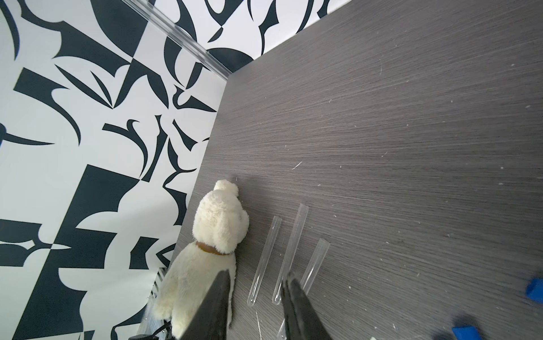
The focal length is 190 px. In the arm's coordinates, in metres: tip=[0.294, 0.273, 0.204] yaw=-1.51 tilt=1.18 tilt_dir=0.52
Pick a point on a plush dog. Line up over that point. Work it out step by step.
Plush dog: pixel (221, 218)
Going straight down, the gripper lands at: (391, 284)
Gap right in the image ≈ -0.206 m
Gap up in the image ≈ 0.093 m
Image right, in the arm's axes = (cos(yaw), sin(yaw)) = (cos(-1.51), sin(-1.51)) = (0.061, -0.998)
Image up, in the arm's axes = (-sin(yaw), cos(yaw)) = (0.998, 0.061)
Move = gap right × image right + gap up × image up = -0.206 × (0.061, -0.998) + 0.093 × (0.998, 0.061) = (0.080, 0.211) m
Target = tip + move = (0.294, 0.273) + (0.080, 0.211) = (0.374, 0.484) m
Length of the move = √(0.080² + 0.211²) = 0.226 m
Lined up already (within 0.02 m)? 0.226 ≥ 0.02, so no
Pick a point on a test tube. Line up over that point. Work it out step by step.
Test tube: pixel (276, 223)
Going straight down, the gripper lands at: (391, 284)
Gap right in the image ≈ -0.165 m
Gap up in the image ≈ 0.094 m
Image right, in the arm's axes = (cos(yaw), sin(yaw)) = (cos(-1.51), sin(-1.51)) = (0.061, -0.998)
Image up, in the arm's axes = (-sin(yaw), cos(yaw)) = (0.998, 0.061)
Move = gap right × image right + gap up × image up = -0.165 × (0.061, -0.998) + 0.094 × (0.998, 0.061) = (0.084, 0.170) m
Target = tip + move = (0.294, 0.273) + (0.084, 0.170) = (0.378, 0.443) m
Length of the move = √(0.084² + 0.170²) = 0.190 m
Lined up already (within 0.02 m)? 0.190 ≥ 0.02, so no
